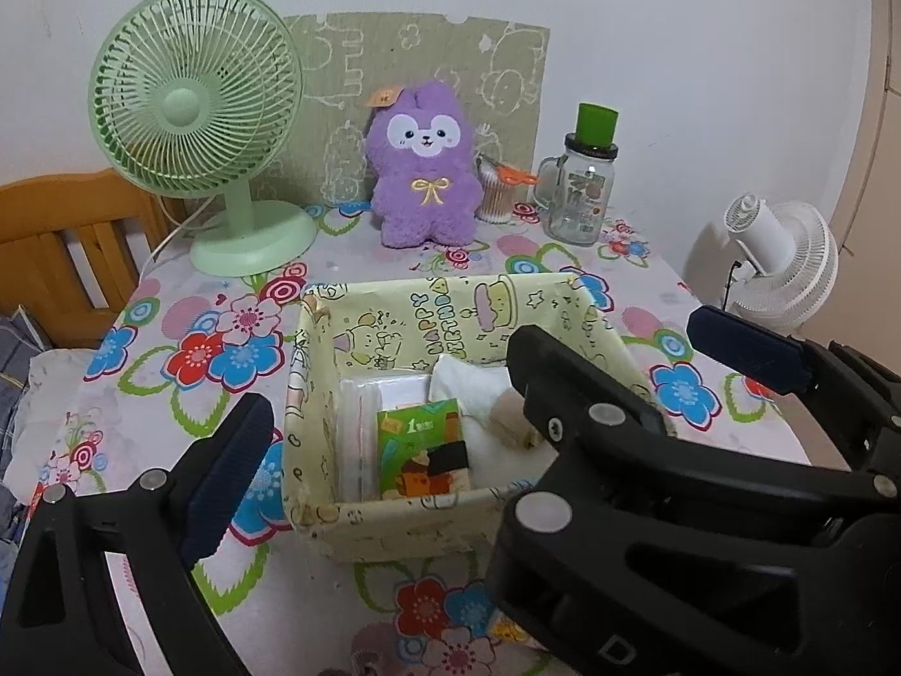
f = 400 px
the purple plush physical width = 13cm
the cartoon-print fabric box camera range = 28cm
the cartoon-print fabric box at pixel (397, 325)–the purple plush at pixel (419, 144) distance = 27cm
